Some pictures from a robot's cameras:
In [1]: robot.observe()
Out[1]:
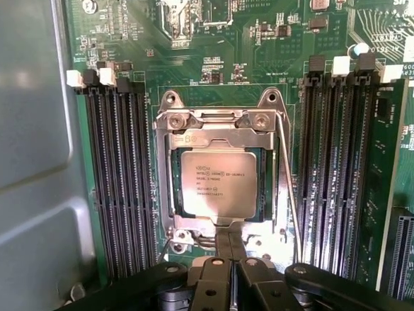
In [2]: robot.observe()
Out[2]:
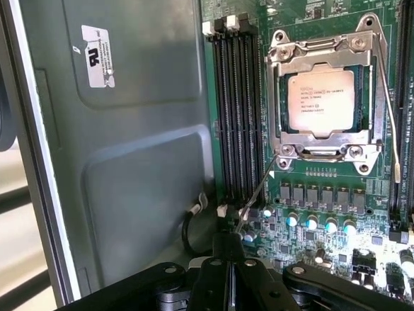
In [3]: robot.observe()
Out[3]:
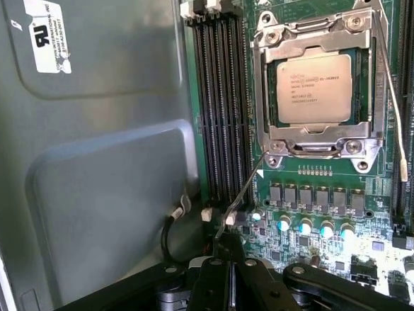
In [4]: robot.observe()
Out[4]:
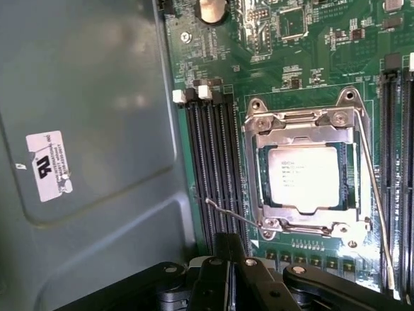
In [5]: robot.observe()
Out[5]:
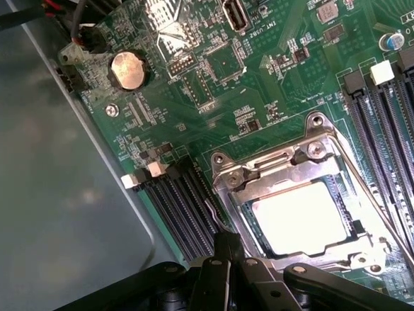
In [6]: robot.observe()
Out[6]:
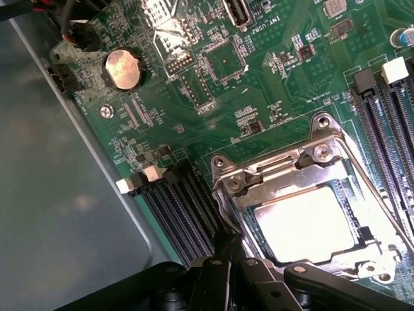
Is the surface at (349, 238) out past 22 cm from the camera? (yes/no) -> no
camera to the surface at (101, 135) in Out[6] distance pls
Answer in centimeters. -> 16.8 cm
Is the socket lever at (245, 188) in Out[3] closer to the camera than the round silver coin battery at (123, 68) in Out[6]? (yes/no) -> no
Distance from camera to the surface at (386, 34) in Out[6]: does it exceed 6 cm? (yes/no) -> yes
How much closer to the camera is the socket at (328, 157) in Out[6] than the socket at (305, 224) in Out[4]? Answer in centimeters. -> 5.4 cm
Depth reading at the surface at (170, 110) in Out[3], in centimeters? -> 20.3 cm
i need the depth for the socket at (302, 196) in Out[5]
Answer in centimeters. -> 14.8 cm
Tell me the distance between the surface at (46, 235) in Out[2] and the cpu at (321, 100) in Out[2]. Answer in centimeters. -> 18.1 cm
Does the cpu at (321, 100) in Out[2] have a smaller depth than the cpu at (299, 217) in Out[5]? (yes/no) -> no
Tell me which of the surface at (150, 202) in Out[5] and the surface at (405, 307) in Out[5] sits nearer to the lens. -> the surface at (405, 307) in Out[5]
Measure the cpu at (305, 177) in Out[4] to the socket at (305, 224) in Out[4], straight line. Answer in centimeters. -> 3.3 cm
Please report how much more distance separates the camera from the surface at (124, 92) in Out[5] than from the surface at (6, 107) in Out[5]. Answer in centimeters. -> 3.1 cm
